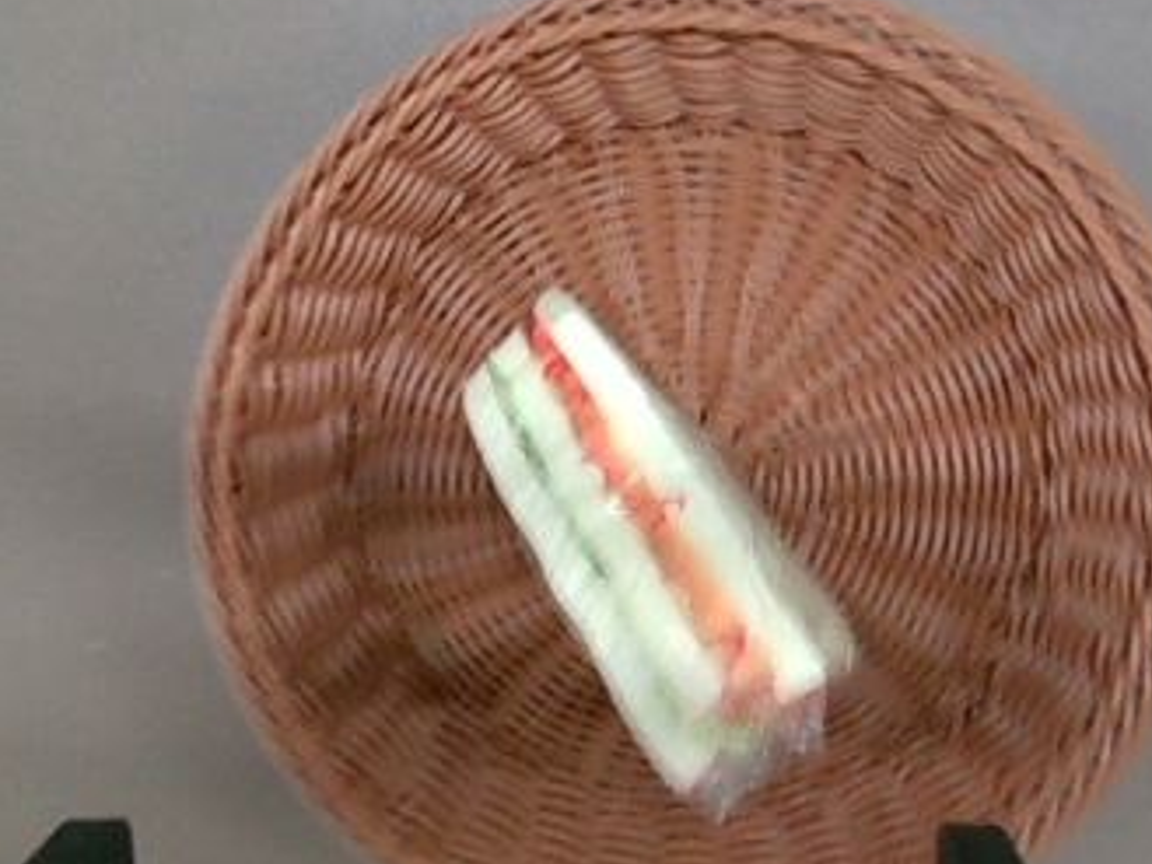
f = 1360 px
(1) Suppose you set the sandwich and the basket at 989,250 one over the other. Which one could be fully concealed beneath the other, the basket at 989,250 or the sandwich?
Solution: the sandwich
(2) Answer false or true: the basket at 989,250 would be the longer one if set beside the sandwich.
Solution: true
